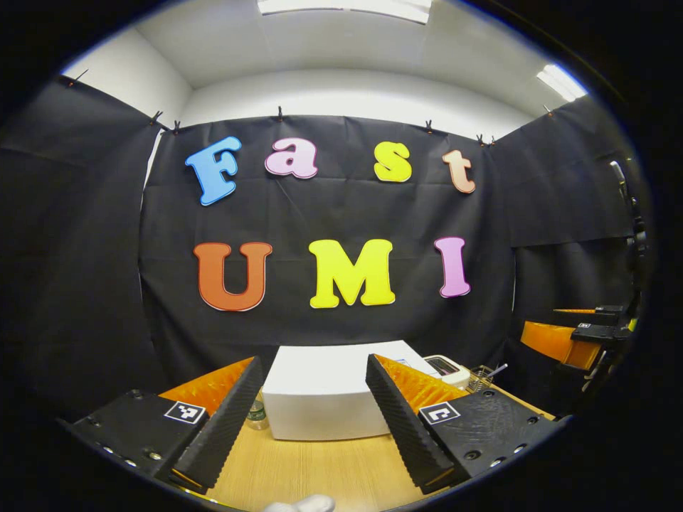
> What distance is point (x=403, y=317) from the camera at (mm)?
862
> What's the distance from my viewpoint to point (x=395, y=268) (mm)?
892
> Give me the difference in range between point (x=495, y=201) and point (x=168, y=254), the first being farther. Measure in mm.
257
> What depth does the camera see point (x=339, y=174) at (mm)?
897
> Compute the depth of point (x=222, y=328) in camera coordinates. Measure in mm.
715
